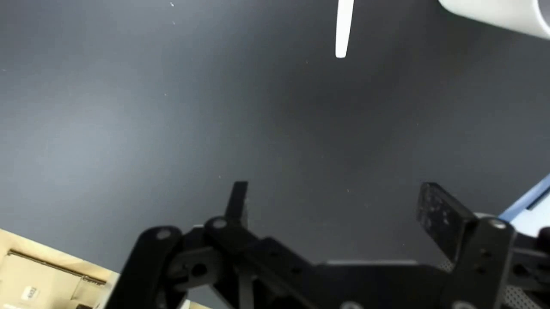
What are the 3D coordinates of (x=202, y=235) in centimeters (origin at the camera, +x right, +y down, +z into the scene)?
(-2.7, 2.9, 11.3)

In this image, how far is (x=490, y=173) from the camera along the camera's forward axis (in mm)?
396

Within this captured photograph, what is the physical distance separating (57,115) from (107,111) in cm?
5.2

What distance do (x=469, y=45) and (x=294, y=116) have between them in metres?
0.19

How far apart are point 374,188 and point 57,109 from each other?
370mm

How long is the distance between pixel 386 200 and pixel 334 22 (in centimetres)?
23.1

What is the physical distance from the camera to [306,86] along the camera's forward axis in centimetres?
33.1

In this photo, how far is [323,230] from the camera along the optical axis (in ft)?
1.40

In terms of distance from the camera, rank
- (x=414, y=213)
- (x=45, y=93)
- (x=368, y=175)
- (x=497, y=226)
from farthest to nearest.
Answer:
1. (x=414, y=213)
2. (x=368, y=175)
3. (x=45, y=93)
4. (x=497, y=226)

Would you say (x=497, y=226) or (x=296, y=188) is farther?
(x=296, y=188)

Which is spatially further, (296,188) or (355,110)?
(296,188)

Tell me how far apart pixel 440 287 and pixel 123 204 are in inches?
15.21

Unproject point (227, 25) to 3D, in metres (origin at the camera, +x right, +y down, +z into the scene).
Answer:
(-0.047, -0.124, 0.299)

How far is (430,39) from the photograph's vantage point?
315mm

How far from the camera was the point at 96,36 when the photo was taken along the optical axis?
298 mm

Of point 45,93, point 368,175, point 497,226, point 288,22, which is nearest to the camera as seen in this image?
point 497,226

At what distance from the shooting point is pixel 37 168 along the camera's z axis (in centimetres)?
36.2

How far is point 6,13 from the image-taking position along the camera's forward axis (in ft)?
0.93

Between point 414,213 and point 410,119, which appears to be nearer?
point 410,119

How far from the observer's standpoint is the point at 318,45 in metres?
0.31

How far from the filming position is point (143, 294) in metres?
0.08

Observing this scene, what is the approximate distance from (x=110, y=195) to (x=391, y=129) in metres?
0.34

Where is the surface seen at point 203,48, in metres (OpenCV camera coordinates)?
(-0.072, -0.105, 0.307)
